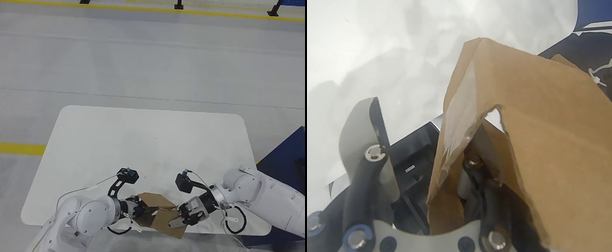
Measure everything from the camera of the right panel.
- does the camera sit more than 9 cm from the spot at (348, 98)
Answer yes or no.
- yes
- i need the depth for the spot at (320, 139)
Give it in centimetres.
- 18.3 cm
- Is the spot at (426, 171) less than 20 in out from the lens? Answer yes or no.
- no
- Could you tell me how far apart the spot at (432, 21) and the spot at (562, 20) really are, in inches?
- 13.6 in
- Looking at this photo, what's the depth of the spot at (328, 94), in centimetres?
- 17.6 cm
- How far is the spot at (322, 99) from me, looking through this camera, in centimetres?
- 17.4 cm
